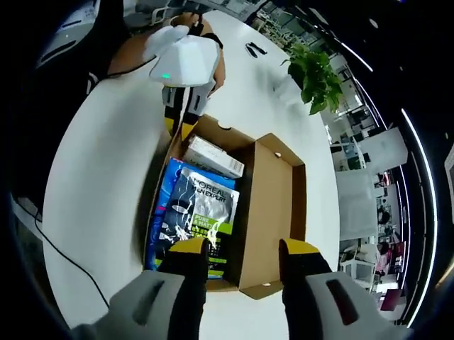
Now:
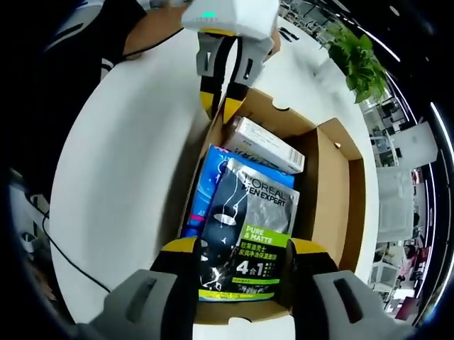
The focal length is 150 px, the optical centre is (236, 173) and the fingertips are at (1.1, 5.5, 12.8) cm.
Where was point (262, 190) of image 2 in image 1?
[207, 189]
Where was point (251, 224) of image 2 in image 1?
[199, 214]
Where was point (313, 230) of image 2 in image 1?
[247, 221]
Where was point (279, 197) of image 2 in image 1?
[220, 195]
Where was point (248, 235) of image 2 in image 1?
[197, 221]
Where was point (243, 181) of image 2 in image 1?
[192, 183]
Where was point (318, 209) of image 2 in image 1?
[251, 205]
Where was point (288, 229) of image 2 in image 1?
[229, 220]
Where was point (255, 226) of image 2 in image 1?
[202, 215]
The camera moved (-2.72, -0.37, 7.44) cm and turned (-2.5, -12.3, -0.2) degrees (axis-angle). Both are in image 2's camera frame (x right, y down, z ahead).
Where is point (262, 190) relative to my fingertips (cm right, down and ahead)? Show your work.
In image 1: (207, 189)
Lens distortion: too large to triangulate
Depth ≈ 18.0 cm
Right of the camera = (x − centre x) × depth ÷ focal length = (262 − 236) × 18.0 ÷ 150 = 3.1 cm
Down from the camera = (y − centre y) × depth ÷ focal length = (190 − 173) × 18.0 ÷ 150 = 2.0 cm
From the fingertips = (right, down, depth) − fingertips = (3.1, 2.0, 18.0) − (1.1, 5.5, 12.8) = (2.0, -3.5, 5.2) cm
Between the fingers? no
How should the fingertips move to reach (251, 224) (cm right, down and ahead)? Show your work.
In image 1: (199, 214)
Lens distortion: too large to triangulate
Depth ≈ 16.3 cm
Right of the camera ≈ 1.6 cm
Down from the camera ≈ 5.9 cm
From the fingertips = (right, down, depth) − fingertips = (1.6, 5.9, 16.3) − (1.1, 5.5, 12.8) = (0.5, 0.4, 3.5) cm
Between the fingers? no
